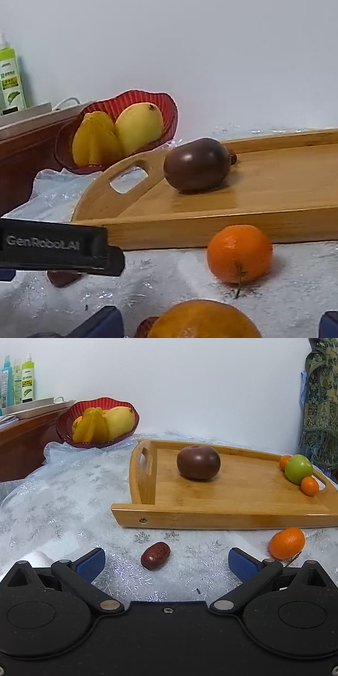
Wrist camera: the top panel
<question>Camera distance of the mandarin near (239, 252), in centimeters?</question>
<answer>24.2</answer>
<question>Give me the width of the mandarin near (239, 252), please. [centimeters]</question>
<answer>4.0</answer>
